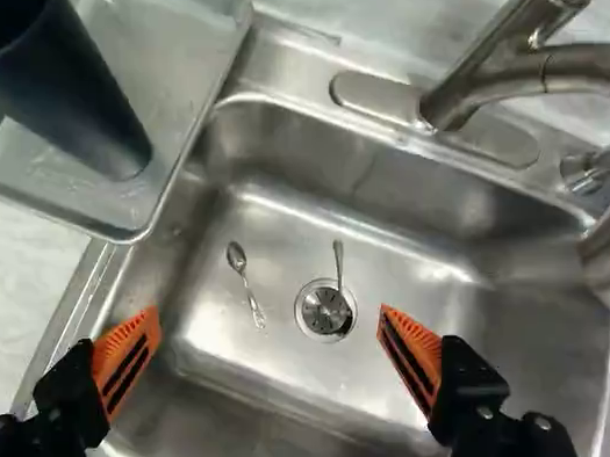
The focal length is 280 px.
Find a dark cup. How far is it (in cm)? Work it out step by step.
Position in the image: (74, 99)
Edge pixels: (7, 115), (75, 11)
Span in the image = sqrt((75 - 7)**2 + (115 - 11)**2) = 124 px
Actual span ~ 8.0 cm
Distance from the camera = focal length * actual span / span in the image = 280 * 8.0 / 124 = 18.1 cm
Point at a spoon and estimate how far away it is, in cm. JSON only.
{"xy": [236, 258], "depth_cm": 50.1}
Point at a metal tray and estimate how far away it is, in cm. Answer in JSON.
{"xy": [167, 35], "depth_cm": 34.0}
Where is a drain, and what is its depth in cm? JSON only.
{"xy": [321, 311], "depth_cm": 50.1}
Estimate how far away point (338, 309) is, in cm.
50.3
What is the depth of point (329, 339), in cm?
49.2
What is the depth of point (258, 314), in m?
0.49
